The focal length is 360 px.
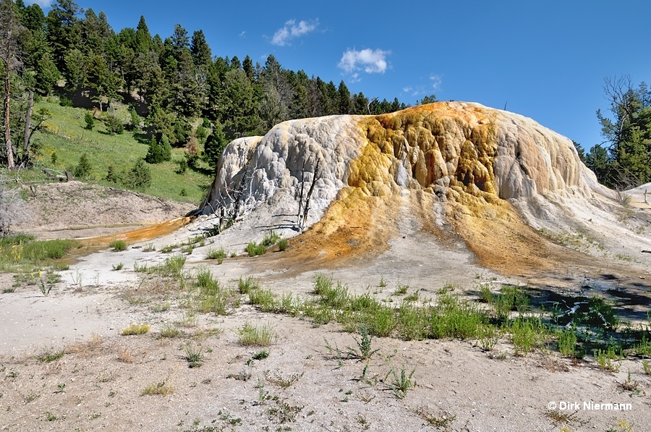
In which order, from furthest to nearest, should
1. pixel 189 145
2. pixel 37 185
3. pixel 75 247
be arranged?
pixel 189 145, pixel 37 185, pixel 75 247

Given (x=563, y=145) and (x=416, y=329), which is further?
(x=563, y=145)

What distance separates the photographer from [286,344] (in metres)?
5.91

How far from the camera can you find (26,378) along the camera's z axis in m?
4.57

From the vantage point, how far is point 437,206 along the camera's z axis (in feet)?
56.2

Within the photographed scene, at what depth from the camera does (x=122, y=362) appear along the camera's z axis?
509cm

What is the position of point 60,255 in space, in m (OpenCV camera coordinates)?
(-10.55, 1.58, 14.52)

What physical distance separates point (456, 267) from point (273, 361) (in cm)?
849

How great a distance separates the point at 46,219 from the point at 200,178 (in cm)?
1874

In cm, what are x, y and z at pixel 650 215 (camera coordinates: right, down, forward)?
(1407, -3, 1578)

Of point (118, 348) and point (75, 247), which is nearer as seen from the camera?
point (118, 348)

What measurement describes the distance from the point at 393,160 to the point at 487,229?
5.88 m

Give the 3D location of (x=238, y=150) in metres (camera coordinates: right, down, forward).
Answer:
(-5.43, -4.10, 22.73)

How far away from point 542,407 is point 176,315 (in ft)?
20.6

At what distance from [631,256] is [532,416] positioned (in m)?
12.8

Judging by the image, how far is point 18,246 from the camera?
50.8ft

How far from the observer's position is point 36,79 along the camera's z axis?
51.0m

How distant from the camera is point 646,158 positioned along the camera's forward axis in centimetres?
3045

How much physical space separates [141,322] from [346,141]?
15048 millimetres

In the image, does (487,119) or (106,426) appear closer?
(106,426)

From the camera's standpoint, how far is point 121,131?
48.9 meters

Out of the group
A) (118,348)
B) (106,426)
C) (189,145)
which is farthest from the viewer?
(189,145)

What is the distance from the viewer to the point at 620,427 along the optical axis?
11.7 feet
